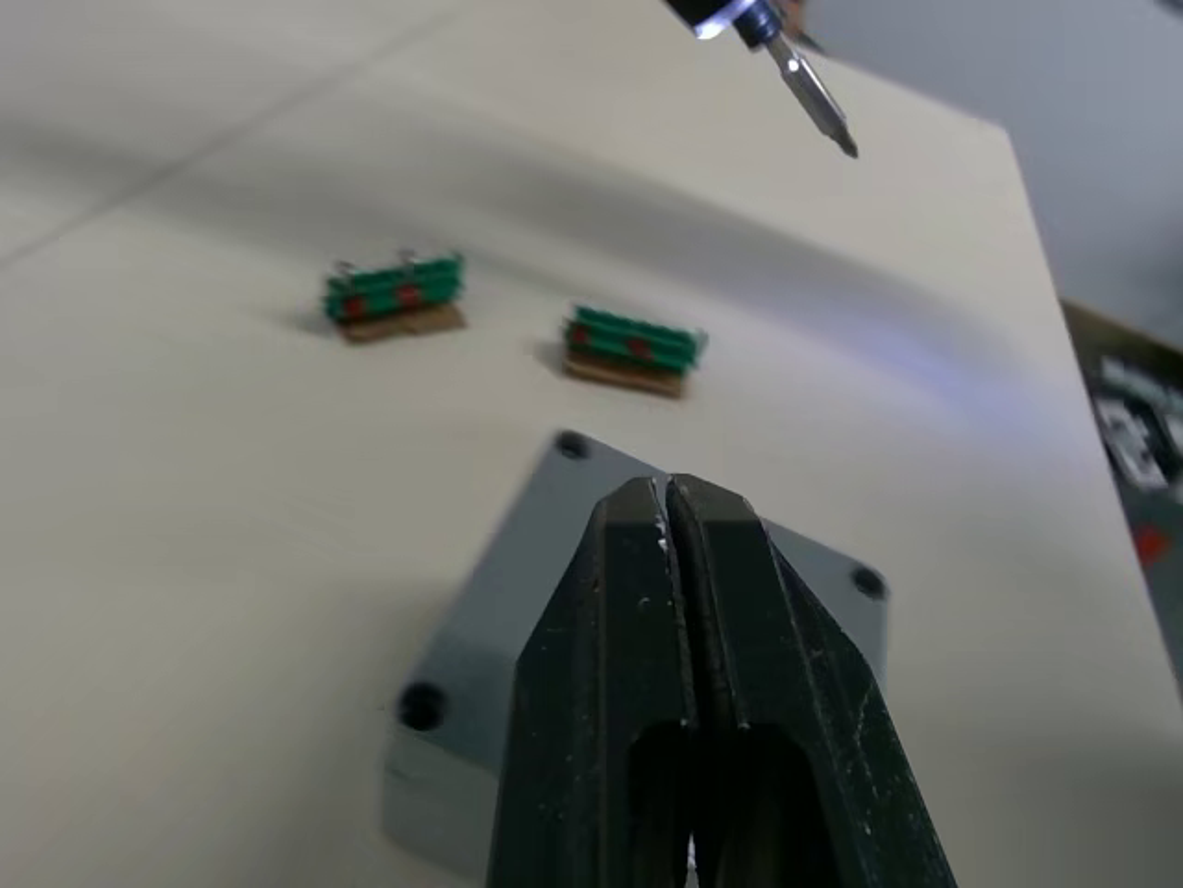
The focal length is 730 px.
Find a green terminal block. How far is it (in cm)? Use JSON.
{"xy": [614, 350], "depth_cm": 24.2}
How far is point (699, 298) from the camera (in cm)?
31.7
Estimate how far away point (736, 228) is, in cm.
36.7
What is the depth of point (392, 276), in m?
0.24
